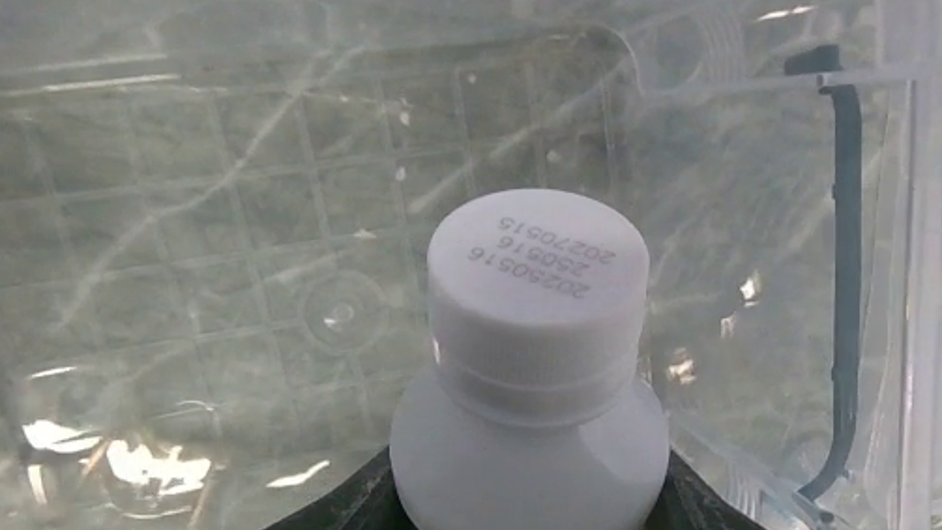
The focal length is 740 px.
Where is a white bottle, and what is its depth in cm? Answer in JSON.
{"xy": [527, 448], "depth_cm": 10.1}
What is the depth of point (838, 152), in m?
0.253
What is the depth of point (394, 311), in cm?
22.6
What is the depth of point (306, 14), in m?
0.196
